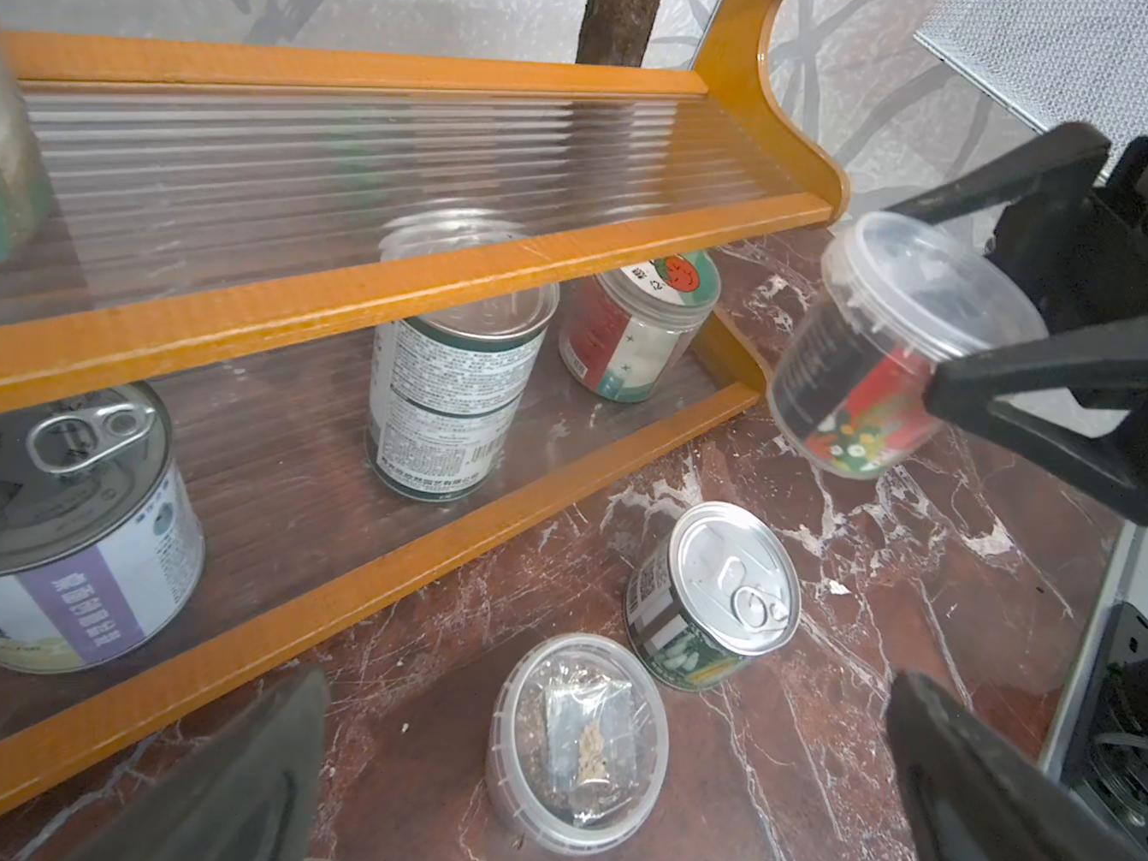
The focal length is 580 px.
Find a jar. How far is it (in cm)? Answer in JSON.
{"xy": [637, 330], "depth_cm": 35.0}
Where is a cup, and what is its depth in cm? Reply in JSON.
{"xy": [878, 367], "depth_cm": 17.1}
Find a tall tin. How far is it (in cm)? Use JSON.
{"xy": [454, 394], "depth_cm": 24.5}
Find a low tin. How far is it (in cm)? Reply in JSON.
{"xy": [32, 527], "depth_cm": 16.8}
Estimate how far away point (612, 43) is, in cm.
44.9
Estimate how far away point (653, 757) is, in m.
0.23
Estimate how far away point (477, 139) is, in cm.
27.2
